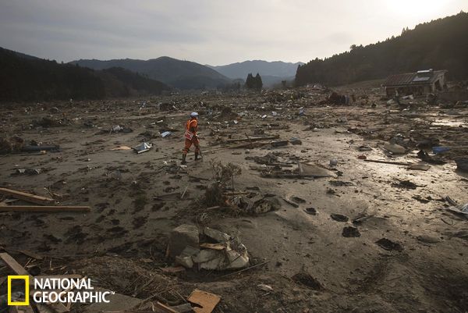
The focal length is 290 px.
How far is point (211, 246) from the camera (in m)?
3.35
